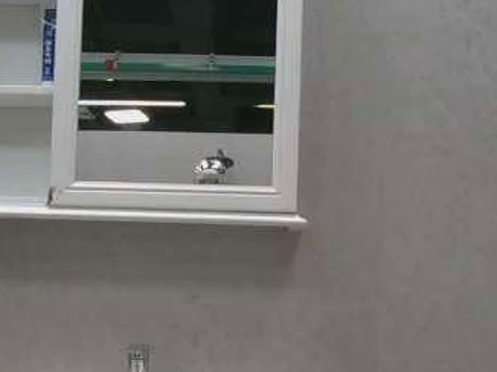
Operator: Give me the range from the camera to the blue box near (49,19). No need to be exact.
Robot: about 48 in
